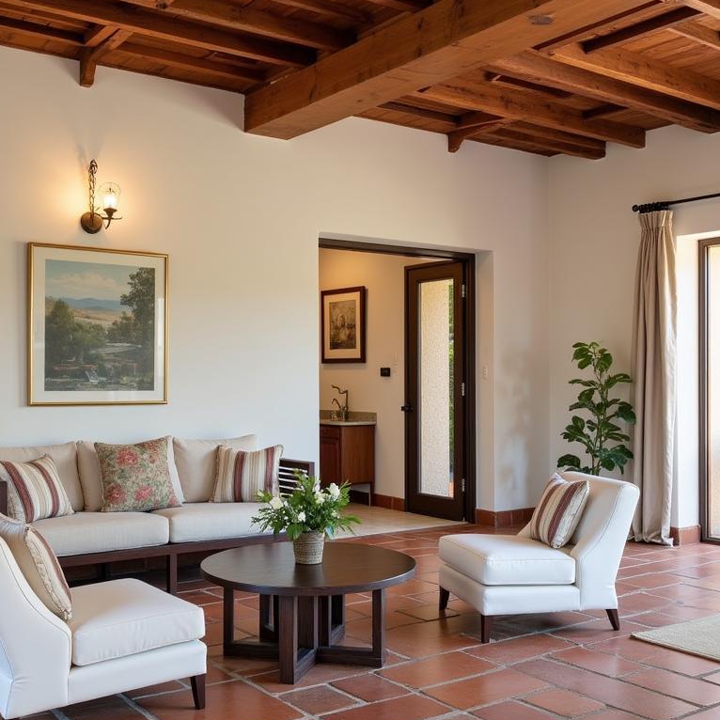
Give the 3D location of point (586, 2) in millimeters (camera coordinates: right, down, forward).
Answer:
(1005, -1593, 4065)

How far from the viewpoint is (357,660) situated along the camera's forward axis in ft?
12.8

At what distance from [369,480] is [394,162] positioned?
3.31 meters

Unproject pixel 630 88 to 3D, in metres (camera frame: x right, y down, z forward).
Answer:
(1.88, -1.88, 6.34)

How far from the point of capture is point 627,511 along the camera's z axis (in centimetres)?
445

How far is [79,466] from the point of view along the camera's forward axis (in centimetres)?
537

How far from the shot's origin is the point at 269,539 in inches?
219

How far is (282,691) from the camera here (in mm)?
3579

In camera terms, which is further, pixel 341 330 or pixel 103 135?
pixel 341 330

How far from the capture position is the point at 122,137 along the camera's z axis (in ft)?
19.1

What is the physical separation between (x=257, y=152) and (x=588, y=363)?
10.2 ft

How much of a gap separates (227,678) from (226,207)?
3.51 metres

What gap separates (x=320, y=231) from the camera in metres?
6.70

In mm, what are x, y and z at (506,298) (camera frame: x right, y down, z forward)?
(1270, -534, 7842)

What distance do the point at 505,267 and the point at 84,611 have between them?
17.8 feet

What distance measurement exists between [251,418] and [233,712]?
3.17 meters

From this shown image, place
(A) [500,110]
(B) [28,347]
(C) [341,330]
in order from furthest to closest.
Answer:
1. (C) [341,330]
2. (A) [500,110]
3. (B) [28,347]

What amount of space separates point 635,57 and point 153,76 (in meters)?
3.14

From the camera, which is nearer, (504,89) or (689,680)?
(689,680)

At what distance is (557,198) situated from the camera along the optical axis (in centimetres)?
812

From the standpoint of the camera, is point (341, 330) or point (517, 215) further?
point (341, 330)

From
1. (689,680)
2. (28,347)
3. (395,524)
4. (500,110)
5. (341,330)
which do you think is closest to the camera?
(689,680)

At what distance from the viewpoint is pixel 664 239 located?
7092 millimetres
